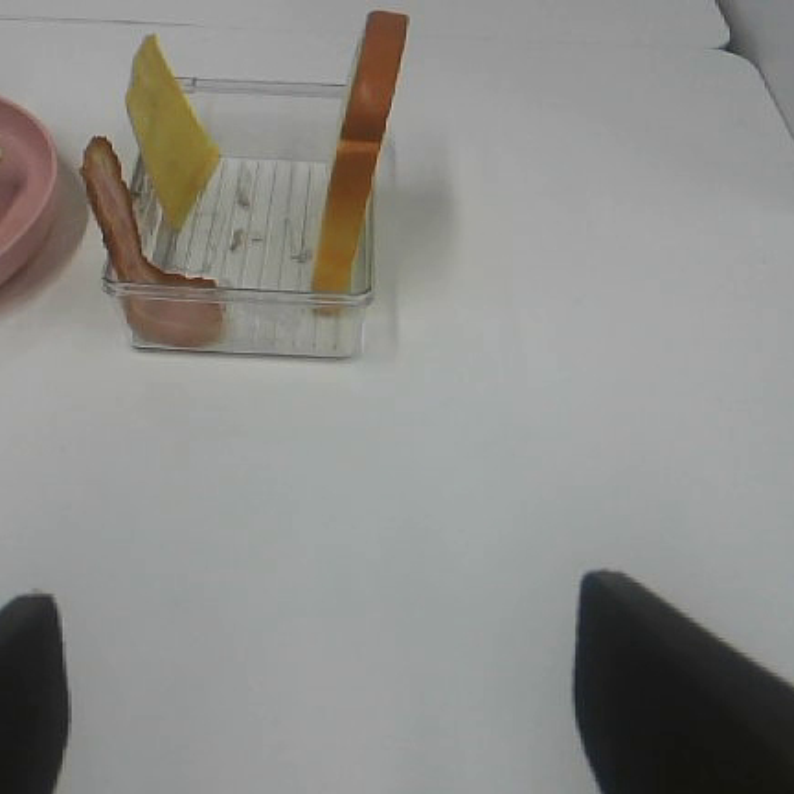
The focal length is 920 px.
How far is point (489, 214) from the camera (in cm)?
55.2
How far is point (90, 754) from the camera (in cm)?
34.6
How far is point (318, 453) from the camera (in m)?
0.44
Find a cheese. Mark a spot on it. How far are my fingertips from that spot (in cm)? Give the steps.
Where the fingertips would meet: at (308, 646), depth ≈ 12.0 cm
Cheese: at (179, 151), depth ≈ 53.9 cm
Forward = object depth - fingertip depth = 53.9 - 12.0 = 41.9 cm
Right of the fingertips ≈ -7.5 cm
Down from the fingertips ≈ -18.1 cm
Total distance = sqrt(forward^2 + right^2 + down^2) = sqrt(41.9^2 + (-7.5)^2 + (-18.1)^2) = 46.3 cm
